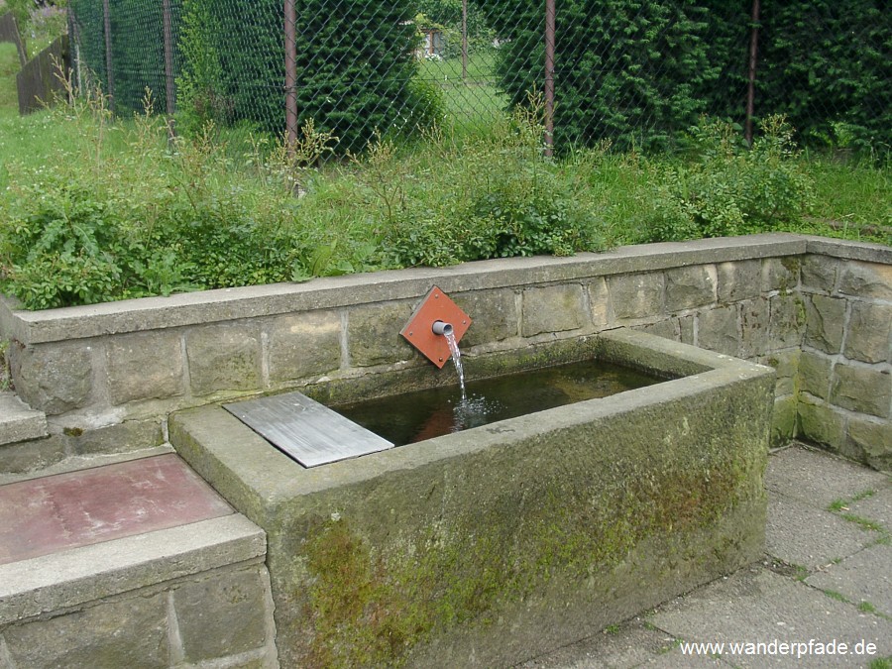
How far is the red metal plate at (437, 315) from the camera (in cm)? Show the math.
Edge pixels: (455, 302), (420, 352)
Real span ≈ 24.8 cm
Apparent span = √((455 − 420)² + (352 − 302)²) = 61 px
Focal length ≈ 870 px
Distance = focal length × real span / apparent span = 870 × 24.8 / 61 = 353.7 cm
